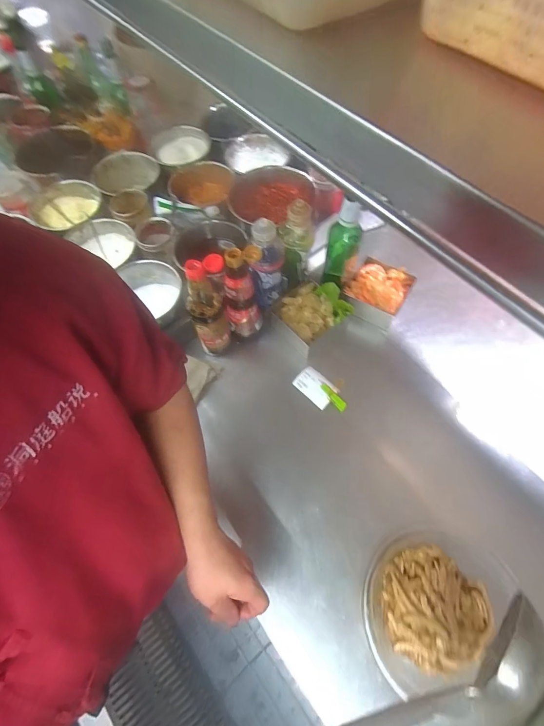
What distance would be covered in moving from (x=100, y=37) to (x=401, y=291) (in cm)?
101.0

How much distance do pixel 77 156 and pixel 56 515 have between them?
110.6 centimetres

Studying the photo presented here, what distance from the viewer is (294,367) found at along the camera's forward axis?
722 mm

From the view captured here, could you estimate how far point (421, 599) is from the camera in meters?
0.47

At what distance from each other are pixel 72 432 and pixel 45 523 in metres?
0.07

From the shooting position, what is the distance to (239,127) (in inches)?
38.35

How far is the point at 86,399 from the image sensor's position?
0.904ft

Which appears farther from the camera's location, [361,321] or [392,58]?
[361,321]

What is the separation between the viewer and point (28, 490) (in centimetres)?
23.8

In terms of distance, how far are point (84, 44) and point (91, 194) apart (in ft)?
1.44

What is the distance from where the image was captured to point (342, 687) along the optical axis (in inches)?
19.74

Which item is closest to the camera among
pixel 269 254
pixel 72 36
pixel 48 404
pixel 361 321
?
pixel 48 404

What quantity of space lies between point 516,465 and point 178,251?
843 mm

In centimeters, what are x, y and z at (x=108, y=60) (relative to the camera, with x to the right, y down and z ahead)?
(-43.0, -79.7, 92.3)

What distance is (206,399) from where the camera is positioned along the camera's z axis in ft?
2.28

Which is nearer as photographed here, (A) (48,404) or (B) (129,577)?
(A) (48,404)

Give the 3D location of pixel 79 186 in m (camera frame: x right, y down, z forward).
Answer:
(-0.469, -0.431, 0.853)

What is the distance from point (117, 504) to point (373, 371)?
52.0 cm

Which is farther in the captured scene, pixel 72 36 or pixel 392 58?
pixel 72 36

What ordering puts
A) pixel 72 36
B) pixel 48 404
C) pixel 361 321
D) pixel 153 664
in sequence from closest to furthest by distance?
pixel 48 404 → pixel 361 321 → pixel 72 36 → pixel 153 664

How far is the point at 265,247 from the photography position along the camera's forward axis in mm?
620

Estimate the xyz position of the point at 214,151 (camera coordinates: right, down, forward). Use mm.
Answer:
(-157, -582, 962)

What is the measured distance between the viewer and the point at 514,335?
722 millimetres
